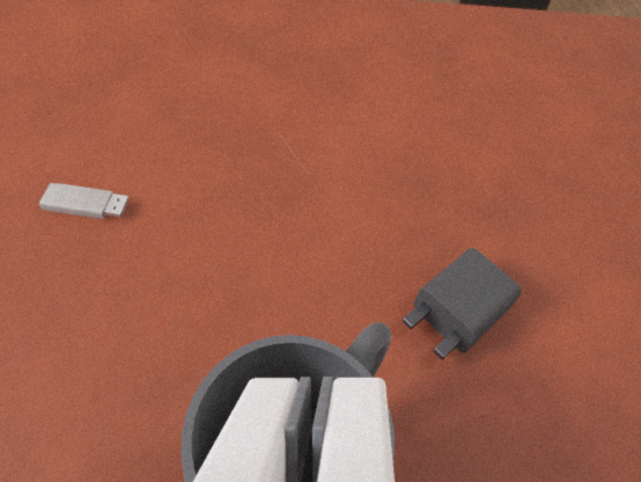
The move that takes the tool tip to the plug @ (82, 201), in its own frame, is 0.15 m left, 0.04 m up and 0.19 m forward.
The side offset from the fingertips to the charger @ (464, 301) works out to 0.06 m right.
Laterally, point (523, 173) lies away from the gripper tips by 0.13 m right.
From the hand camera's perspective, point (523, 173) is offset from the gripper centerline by 0.06 m up.
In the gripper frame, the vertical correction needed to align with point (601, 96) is 0.12 m up.
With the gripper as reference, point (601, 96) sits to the right.
